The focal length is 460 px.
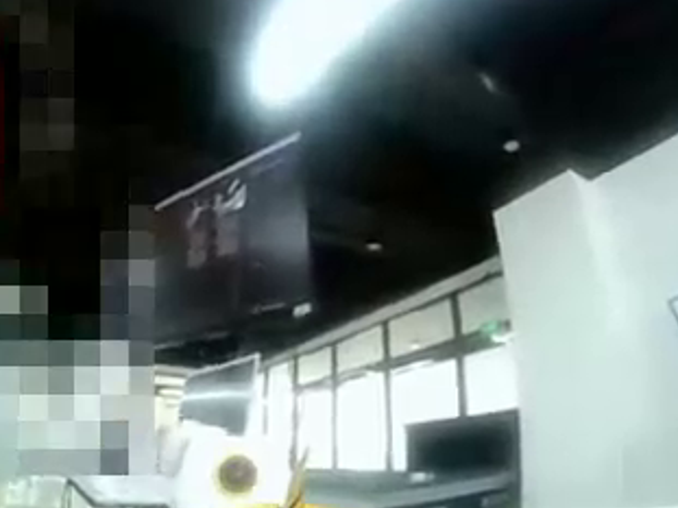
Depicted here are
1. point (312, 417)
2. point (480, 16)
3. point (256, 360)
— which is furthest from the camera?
point (312, 417)

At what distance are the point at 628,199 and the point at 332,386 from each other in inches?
149.87

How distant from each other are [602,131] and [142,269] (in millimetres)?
2776

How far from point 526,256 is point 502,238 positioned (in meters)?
0.242

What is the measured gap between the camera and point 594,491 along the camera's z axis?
206.3 centimetres

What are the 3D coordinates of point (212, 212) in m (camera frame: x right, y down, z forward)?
(-0.255, -0.086, 0.914)

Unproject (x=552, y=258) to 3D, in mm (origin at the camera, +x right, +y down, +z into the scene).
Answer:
(1355, 8, 2708)

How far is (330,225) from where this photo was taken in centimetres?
344.1

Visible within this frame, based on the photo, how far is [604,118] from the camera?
245.6 cm

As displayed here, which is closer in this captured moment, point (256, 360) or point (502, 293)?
point (256, 360)

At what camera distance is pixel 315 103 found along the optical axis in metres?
2.506

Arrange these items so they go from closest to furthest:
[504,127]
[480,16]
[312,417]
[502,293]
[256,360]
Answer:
[256,360]
[480,16]
[504,127]
[502,293]
[312,417]

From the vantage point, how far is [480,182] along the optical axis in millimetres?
3090

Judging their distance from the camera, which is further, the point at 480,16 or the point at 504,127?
the point at 504,127

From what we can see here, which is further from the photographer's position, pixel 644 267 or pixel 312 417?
pixel 312 417

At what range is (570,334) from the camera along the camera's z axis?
2.487 meters

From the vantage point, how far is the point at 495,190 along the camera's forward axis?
3141mm

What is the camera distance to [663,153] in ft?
7.604

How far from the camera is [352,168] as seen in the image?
2953 millimetres

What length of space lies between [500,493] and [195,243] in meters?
2.601

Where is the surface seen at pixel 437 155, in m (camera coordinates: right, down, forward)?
(0.638, -0.634, 2.896)

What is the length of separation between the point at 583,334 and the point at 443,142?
143.3cm

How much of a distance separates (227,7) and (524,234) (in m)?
2.246
